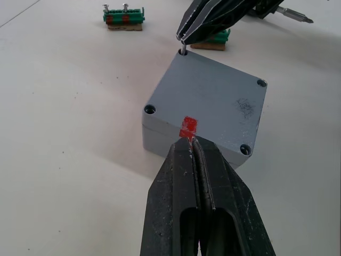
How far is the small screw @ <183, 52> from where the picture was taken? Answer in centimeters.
It's about 17.0 centimeters away.

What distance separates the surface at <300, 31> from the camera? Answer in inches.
Close to 12.2 inches.

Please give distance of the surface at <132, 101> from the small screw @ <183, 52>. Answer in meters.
Roughly 0.071 meters.

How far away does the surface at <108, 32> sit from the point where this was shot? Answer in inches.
Roughly 10.1 inches.

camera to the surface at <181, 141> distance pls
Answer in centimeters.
I'd say 8.6 centimeters.

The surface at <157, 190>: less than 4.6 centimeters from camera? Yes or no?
No

